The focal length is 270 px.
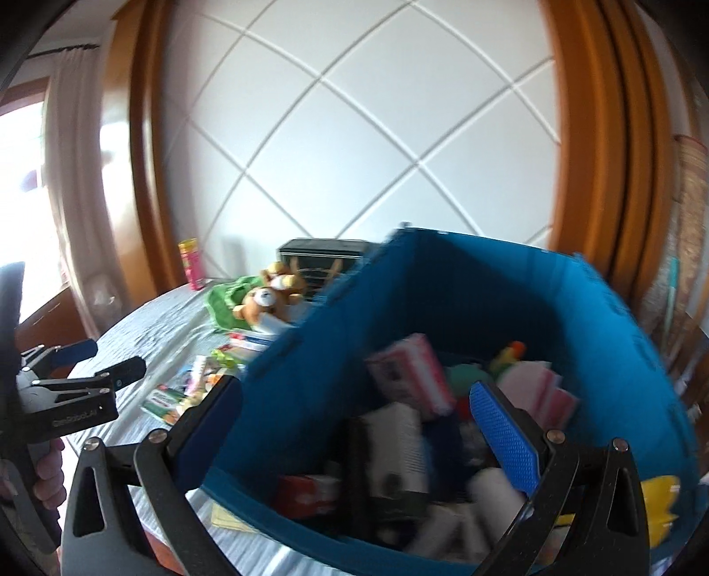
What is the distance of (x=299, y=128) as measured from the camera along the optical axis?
0.738m

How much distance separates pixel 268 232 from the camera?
0.940 meters

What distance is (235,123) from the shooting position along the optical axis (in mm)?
759

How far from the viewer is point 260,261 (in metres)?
1.006

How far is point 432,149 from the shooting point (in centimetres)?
69.0

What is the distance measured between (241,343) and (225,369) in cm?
7.9

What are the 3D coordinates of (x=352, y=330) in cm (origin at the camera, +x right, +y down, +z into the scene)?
(-0.3, 3.6, 32.2)

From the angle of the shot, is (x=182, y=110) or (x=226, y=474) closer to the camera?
(x=226, y=474)

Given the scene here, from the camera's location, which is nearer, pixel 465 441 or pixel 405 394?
pixel 465 441

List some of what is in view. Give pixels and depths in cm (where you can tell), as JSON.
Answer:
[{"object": "yellow toy", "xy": [660, 501]}, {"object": "pink-and-white box", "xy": [409, 376], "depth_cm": 33.5}, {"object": "blue bin", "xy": [465, 274], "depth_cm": 54.8}]

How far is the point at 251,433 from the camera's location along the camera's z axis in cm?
17.6

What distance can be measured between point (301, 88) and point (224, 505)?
3.201 feet

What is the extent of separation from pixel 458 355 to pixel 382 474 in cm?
43.0

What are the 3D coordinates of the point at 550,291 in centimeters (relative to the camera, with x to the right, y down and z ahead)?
(42.1, -1.9, 47.6)

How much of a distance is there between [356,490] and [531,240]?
33.48 inches

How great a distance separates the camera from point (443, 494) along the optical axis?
233 millimetres

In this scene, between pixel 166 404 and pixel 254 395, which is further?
pixel 166 404

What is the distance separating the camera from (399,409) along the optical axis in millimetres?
294
